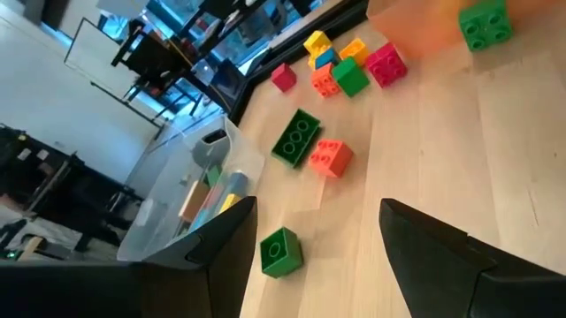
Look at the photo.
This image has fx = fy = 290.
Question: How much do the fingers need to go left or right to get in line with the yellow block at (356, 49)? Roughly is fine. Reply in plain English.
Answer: 3 inches right to line up with the yellow block at (356, 49).

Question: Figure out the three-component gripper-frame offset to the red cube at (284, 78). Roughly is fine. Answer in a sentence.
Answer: Travel 1 inch left, 1 inch up and 15 inches forward.

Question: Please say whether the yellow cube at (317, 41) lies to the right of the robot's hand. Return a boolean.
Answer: true

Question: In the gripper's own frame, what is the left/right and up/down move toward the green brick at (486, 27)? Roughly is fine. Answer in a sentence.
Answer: It needs 6 inches right and 3 inches up.

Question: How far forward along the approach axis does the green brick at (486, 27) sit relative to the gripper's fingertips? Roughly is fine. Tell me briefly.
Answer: Roughly 6 inches ahead of the tips.

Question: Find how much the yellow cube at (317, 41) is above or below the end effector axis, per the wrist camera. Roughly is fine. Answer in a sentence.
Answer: Move 3 inches up.

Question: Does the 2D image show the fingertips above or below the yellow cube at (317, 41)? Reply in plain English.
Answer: In the 2D image, the fingertips are below the yellow cube at (317, 41).

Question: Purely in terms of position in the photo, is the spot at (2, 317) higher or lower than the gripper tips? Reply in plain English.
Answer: The spot at (2, 317) is lower in the photo.

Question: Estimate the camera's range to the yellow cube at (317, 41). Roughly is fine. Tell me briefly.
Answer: 17 inches.

